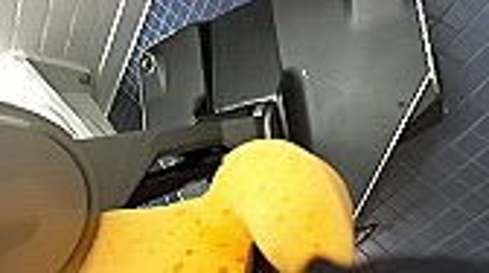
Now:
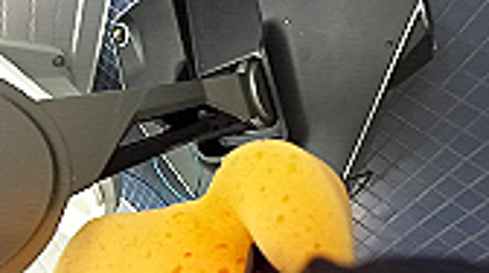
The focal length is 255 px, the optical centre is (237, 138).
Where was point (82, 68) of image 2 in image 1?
[106, 86]
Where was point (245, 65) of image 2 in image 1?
[262, 108]
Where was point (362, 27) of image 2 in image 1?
[376, 86]
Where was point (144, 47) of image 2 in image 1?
[167, 78]
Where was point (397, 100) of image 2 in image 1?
[408, 153]
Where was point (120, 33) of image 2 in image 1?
[147, 62]
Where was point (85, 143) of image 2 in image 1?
[111, 179]
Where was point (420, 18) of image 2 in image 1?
[431, 84]
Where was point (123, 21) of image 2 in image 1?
[151, 51]
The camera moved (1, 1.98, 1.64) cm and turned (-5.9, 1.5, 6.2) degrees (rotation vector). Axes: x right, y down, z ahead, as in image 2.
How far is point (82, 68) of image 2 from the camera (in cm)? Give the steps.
In image 1: (106, 86)
Lens distortion: small
Corrected for the turn = (106, 86) rotated by (5.9, -1.5, -6.2) degrees = (88, 73)
Shift in x = 88 − 82 = 6 px, too small to triangulate
Depth ≈ 107.4 cm
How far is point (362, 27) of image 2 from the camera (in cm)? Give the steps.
In image 1: (376, 86)
Lens distortion: small
Corrected for the turn = (376, 86) rotated by (5.9, -1.5, -6.2) degrees = (364, 44)
Shift in y = 44 − 27 = 17 px
Pixels from centre = 44 − 138 = -94 px
Depth = (focal length × move down − pixels from centre × move ahead) / shift = (255 × 1.98 − (-94) × 1.64) / 17 = (504.9 − (-154.16)) / 17 = 659.06 / 17 = 38.8 cm
